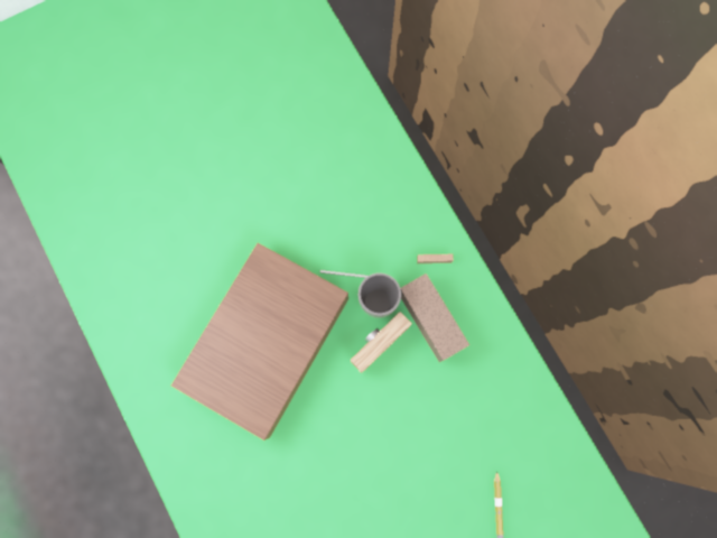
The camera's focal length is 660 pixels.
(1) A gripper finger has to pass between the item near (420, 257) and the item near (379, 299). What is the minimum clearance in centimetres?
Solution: 6 cm
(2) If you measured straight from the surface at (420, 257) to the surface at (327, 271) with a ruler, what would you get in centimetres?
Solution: 14 cm
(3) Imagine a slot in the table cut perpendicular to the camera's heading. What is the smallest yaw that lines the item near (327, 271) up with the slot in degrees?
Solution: 7°
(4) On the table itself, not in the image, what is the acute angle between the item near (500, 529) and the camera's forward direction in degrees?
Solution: 2°
